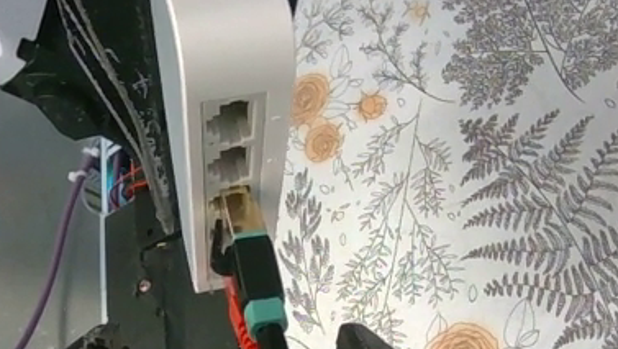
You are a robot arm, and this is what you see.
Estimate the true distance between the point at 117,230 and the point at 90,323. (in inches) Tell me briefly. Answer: Close to 3.0 inches.
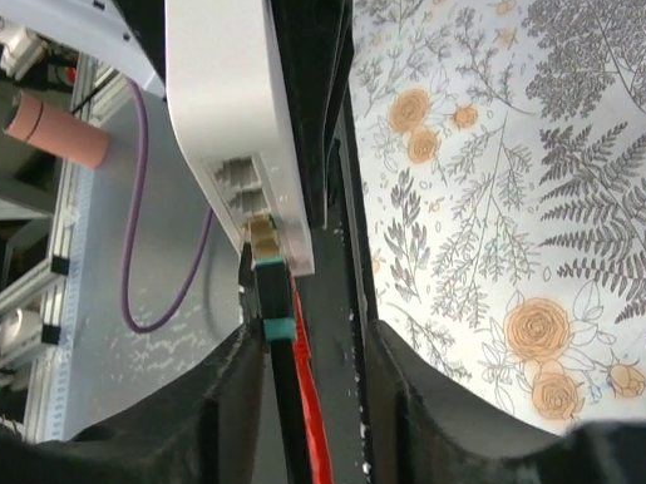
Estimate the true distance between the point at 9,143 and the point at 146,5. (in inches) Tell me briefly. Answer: Close to 97.7 inches.
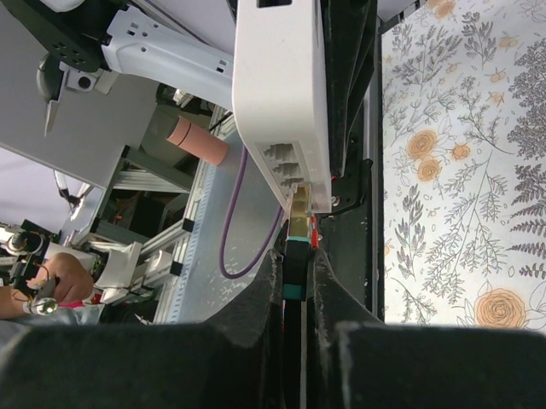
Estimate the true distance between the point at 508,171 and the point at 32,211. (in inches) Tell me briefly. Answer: Close to 128.3 inches.
